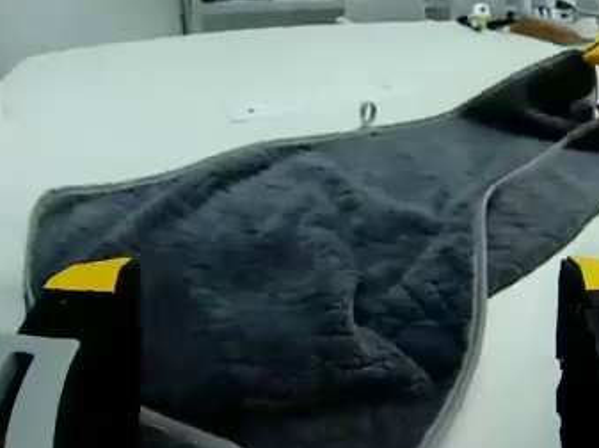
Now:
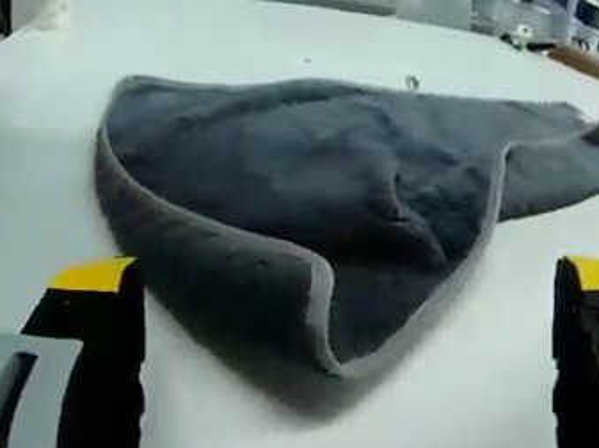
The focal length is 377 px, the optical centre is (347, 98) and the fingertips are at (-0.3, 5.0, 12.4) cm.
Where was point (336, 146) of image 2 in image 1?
[283, 243]
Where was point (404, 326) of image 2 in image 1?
out of view
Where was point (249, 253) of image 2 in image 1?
out of view
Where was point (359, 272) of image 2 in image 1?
[335, 423]
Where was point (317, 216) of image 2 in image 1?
[267, 371]
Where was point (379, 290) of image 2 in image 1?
[359, 447]
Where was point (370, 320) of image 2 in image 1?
out of view
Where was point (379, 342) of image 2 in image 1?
out of view
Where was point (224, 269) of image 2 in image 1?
out of view
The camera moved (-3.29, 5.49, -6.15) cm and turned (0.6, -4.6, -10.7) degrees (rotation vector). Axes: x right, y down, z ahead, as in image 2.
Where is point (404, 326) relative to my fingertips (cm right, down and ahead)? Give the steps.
In image 1: out of view, so can't triangulate
Depth by eye: about 15.2 cm
Right of the camera: about 2.7 cm
Down from the camera: about 10.6 cm
From the fingertips = (right, down, depth) - fingertips = (2.7, 10.6, 15.2) - (-0.3, 5.0, 12.4) = (3.0, 5.6, 2.8) cm
Would closing now pinch that exact spot? no
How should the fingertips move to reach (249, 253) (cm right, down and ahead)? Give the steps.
In image 1: out of view, so can't triangulate
Depth by eye: about 14.4 cm
Right of the camera: about -4.1 cm
Down from the camera: about 6.4 cm
From the fingertips = (right, down, depth) - fingertips = (-4.1, 6.4, 14.4) - (-0.3, 5.0, 12.4) = (-3.8, 1.4, 2.0) cm
Would closing now pinch that exact spot? no
